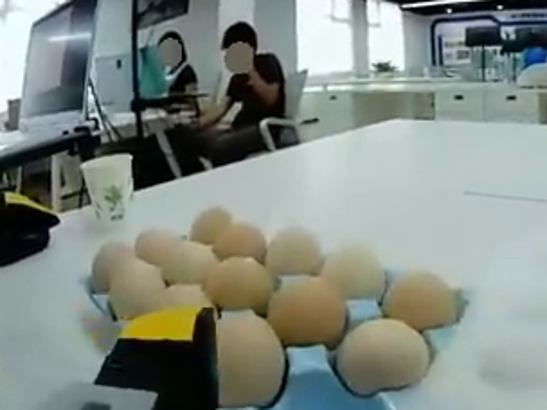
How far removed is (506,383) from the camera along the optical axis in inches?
4.97

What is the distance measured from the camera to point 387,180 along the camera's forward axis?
1.749 feet

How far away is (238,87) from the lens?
2177 millimetres

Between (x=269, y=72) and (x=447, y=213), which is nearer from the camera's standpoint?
(x=447, y=213)

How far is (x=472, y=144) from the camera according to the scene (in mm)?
677

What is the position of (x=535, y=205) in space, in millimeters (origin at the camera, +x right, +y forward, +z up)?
(290, 356, -11)

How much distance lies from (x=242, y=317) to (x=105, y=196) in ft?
1.096

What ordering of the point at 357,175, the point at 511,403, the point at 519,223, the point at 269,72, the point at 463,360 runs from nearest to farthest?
1. the point at 511,403
2. the point at 463,360
3. the point at 519,223
4. the point at 357,175
5. the point at 269,72

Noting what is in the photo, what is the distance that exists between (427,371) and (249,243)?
16.1 centimetres

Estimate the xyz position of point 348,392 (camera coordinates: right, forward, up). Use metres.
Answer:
(0.026, 0.151, -0.083)

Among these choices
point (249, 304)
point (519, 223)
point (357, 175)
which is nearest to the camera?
point (249, 304)

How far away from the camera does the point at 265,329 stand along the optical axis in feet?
0.545

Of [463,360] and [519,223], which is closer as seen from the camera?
[463,360]

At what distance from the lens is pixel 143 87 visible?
1758mm

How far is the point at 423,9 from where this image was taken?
4.876 m

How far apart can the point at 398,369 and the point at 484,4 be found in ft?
19.907

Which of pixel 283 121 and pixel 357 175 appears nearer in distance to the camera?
pixel 357 175

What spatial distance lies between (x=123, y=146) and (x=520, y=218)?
201.5 centimetres

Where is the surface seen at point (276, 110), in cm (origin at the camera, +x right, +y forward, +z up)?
(0.7, 220.1, 54.8)

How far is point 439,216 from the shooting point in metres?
0.383

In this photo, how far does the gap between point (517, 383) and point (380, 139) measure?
770mm

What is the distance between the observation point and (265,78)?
7.012ft

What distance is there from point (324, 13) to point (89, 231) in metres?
5.569
